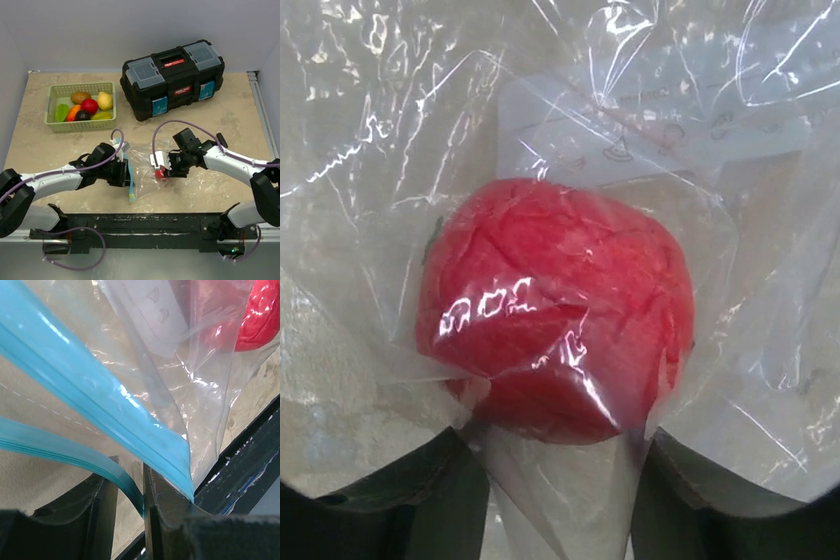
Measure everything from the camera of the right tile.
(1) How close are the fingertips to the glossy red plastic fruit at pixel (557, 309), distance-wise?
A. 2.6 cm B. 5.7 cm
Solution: B. 5.7 cm
